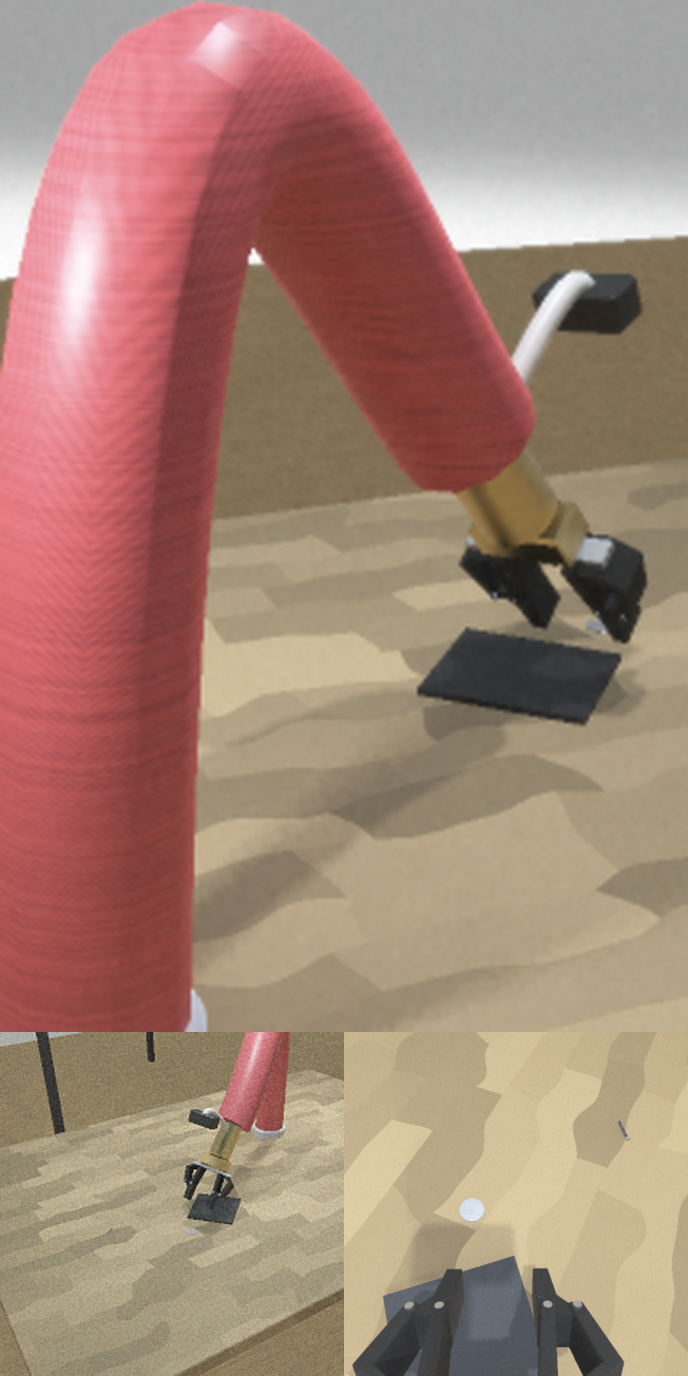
**Question:** What's the difference between how far the coin at <471, 1209> is and how far the tile at <483, 1322> is from the camera?
**Answer:** It's 1.1 inches deeper.

**Question:** What's the range from the camera to the surface at <565, 1283>?
**Answer:** 7.9 inches or so.

**Question:** How far away from the viewer does the bolt at <623, 1130> sit?
**Answer:** Its depth is about 9.9 inches.

**Question:** Order the surface at <432, 1217> and the surface at <414, 1043> by distance to the camera: which is closest?
**Answer:** Closer: the surface at <432, 1217>

**Question:** From where the camera sits, does the surface at <637, 1233> lie nearer than the surface at <529, 1087>?
**Answer:** Yes

